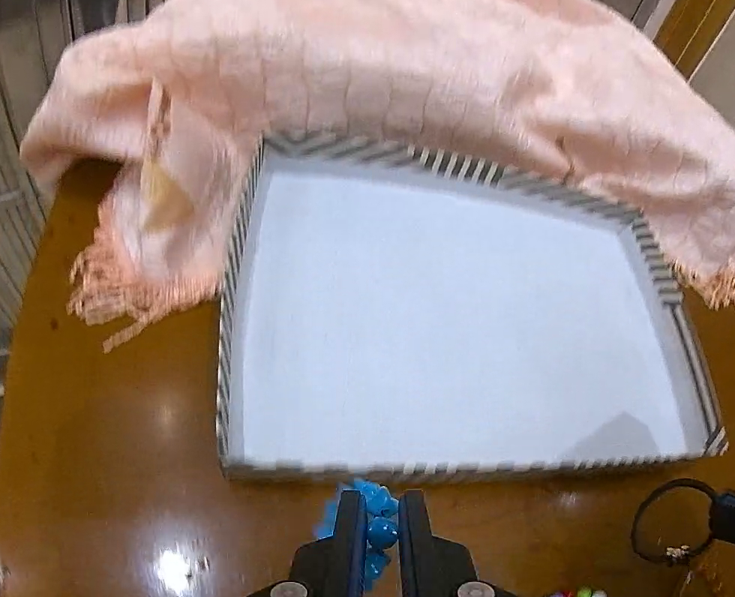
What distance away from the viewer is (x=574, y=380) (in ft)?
0.926

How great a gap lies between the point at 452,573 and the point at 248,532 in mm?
151

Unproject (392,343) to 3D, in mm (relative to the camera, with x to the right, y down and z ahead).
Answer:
(15, 27, 269)

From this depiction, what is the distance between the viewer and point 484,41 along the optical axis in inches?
13.66

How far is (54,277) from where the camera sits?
0.260 m

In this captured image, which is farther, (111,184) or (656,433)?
(111,184)

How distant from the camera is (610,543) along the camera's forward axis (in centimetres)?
22.2

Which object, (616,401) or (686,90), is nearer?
(616,401)

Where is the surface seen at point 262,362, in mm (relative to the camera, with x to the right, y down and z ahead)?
(-58, 34, 246)

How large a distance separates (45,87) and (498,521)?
0.707m

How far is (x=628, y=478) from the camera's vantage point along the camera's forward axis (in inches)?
9.85

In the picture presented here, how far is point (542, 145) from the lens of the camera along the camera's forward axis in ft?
1.210

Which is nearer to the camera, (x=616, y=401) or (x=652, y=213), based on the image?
(x=616, y=401)

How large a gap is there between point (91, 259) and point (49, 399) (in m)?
0.098

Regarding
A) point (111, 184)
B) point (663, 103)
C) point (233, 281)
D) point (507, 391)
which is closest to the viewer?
point (233, 281)

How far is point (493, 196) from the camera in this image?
0.358 metres

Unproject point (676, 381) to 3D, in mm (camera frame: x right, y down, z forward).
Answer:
(243, 55, 301)

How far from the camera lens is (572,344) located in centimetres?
30.0

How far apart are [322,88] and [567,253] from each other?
227 millimetres

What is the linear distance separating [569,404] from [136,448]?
25.9cm

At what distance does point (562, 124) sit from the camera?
0.363m

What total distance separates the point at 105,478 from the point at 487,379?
225mm

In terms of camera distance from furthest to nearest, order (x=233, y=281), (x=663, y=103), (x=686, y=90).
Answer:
(x=686, y=90) → (x=663, y=103) → (x=233, y=281)
